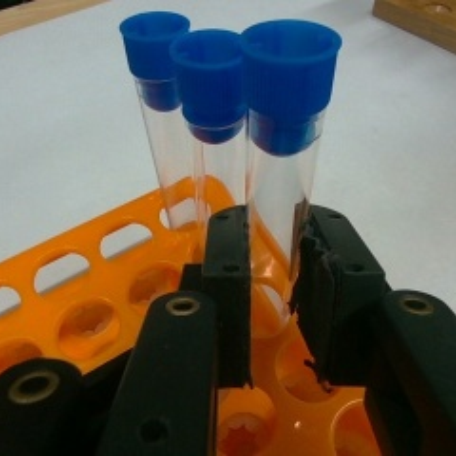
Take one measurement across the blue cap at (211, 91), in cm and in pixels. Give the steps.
Actual size ~ 2.0 cm
Opposite edges: (202, 30), (220, 141)
Size in the image = sqrt((220 - 202)**2 + (141 - 30)**2) = 112 px
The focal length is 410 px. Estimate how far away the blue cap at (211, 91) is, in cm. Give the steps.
Distance from the camera = focal length * actual size / size in the image = 410 * 2.0 / 112 = 7.3 cm
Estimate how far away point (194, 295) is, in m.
0.073
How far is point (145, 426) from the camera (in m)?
0.049
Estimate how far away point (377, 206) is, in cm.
20.7
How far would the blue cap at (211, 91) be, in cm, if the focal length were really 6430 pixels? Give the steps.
Distance from the camera = focal length * actual size / size in the image = 6430 * 2.0 / 112 = 114.8 cm
